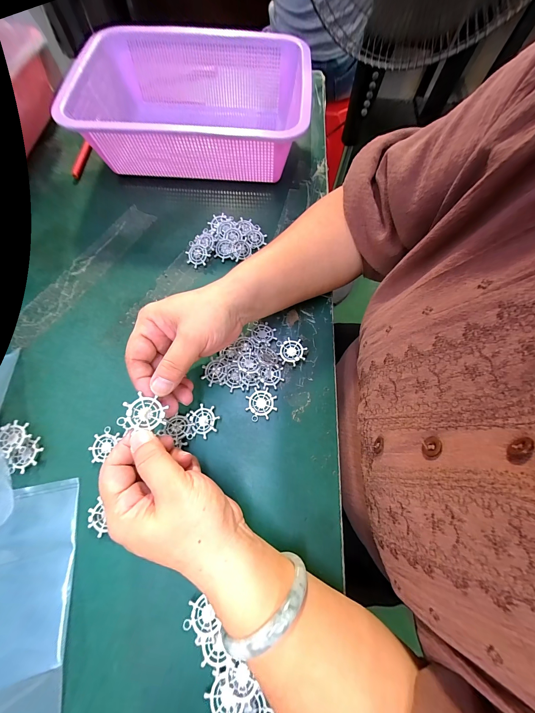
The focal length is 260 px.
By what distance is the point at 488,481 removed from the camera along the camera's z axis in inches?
5.14

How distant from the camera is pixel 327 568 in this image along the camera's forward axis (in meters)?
0.221

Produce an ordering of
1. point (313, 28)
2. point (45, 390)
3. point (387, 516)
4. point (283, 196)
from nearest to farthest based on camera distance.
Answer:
point (387, 516)
point (45, 390)
point (283, 196)
point (313, 28)

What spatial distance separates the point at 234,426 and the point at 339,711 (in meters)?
0.190

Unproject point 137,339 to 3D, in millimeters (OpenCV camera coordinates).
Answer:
(-103, -14, 206)

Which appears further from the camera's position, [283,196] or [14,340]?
[283,196]

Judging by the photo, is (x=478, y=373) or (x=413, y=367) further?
(x=413, y=367)

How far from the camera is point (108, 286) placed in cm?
31.7

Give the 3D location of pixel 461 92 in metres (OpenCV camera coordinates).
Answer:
(1.151, -1.568, 1.550)

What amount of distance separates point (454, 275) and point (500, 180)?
0.053 m

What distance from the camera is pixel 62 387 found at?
0.909 feet

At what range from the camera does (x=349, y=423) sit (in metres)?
0.290

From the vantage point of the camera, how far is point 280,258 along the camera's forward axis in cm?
25.2

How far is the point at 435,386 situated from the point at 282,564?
0.168 m

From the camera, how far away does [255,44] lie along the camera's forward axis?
1.173 feet

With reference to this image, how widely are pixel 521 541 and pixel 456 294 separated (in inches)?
5.33

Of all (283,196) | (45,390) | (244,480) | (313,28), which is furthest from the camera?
(313,28)

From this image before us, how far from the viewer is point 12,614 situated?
0.206 m

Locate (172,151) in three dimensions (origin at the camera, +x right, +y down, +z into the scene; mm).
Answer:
(-119, -256, 326)

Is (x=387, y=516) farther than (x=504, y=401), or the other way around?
(x=387, y=516)

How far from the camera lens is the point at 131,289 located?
31.7 cm

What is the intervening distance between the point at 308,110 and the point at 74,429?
1.412 ft

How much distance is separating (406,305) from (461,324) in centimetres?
4.5
